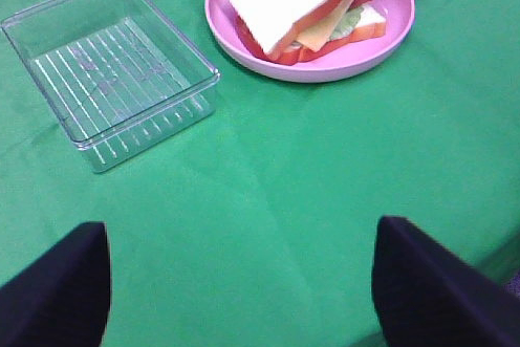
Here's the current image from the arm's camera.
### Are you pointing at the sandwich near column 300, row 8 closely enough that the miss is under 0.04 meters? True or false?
false

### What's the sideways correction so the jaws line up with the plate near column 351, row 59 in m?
0.115 meters to the right

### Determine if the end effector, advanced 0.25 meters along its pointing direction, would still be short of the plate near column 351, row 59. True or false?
true

